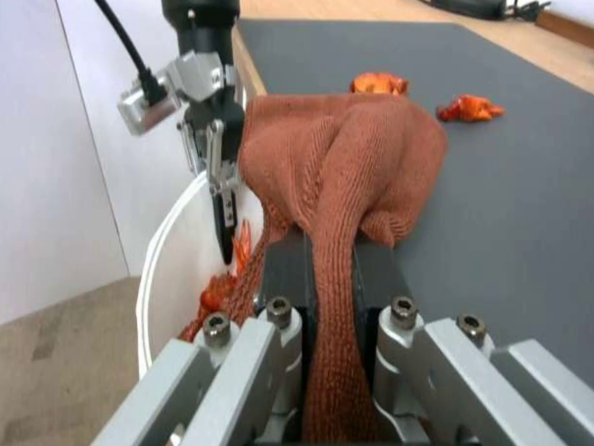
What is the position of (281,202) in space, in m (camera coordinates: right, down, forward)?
(-0.007, -0.007, 0.140)

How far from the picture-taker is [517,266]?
0.190 meters

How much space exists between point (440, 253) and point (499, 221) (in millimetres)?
62

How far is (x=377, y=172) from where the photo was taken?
13.0 cm

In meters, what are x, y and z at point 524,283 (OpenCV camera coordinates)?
(0.130, 0.026, 0.181)

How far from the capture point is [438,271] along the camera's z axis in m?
0.181

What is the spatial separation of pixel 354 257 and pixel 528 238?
165mm

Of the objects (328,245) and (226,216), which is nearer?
(328,245)

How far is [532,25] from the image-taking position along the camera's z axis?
63.6 cm

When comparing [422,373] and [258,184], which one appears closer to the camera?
[422,373]

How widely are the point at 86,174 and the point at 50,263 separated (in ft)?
0.880

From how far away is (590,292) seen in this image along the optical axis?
0.599 ft

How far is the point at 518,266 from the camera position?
0.624 feet

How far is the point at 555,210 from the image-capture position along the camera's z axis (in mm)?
235

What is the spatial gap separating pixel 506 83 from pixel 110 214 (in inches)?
41.61

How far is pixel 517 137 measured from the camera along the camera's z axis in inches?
12.18

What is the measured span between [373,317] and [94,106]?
3.319 feet

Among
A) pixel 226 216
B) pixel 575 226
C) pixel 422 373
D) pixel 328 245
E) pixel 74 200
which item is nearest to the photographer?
pixel 422 373

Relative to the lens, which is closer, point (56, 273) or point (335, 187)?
point (335, 187)

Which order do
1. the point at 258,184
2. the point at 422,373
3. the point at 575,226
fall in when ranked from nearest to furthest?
the point at 422,373, the point at 258,184, the point at 575,226

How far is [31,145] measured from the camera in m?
0.864

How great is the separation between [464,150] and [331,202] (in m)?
0.217

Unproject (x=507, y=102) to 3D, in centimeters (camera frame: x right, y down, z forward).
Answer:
(24.2, -10.3, 36.5)
